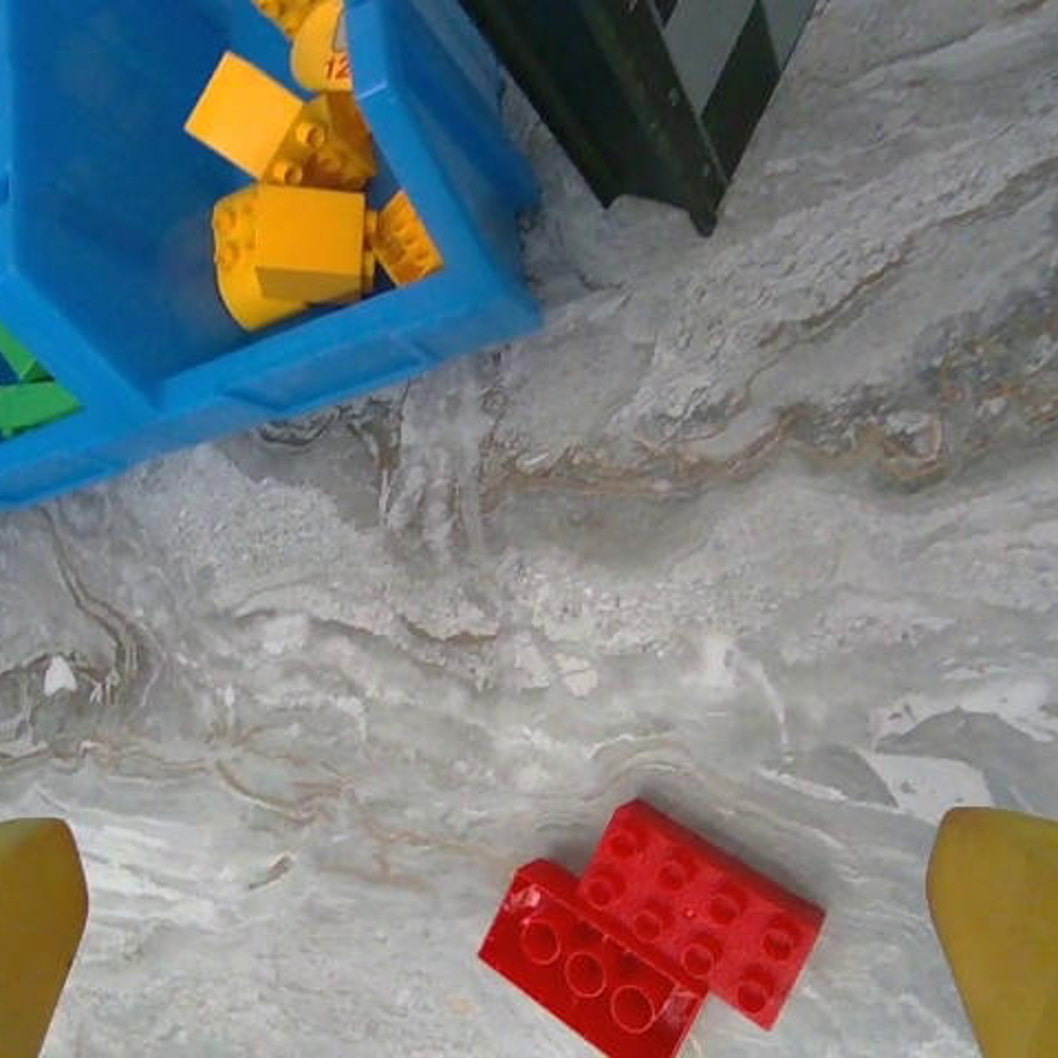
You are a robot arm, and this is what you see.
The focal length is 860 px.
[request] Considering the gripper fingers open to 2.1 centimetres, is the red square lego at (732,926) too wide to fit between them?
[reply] Yes
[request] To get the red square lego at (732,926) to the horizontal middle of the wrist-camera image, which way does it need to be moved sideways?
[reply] Left
